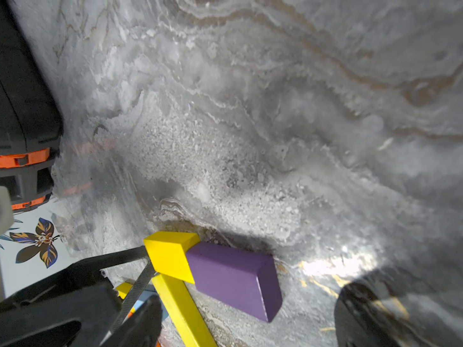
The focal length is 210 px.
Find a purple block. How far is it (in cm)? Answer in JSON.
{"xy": [233, 273], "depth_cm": 11.5}
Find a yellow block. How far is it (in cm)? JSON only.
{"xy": [172, 291], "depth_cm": 17.9}
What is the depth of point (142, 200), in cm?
19.4
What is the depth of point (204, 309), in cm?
18.4
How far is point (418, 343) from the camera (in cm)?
8.1
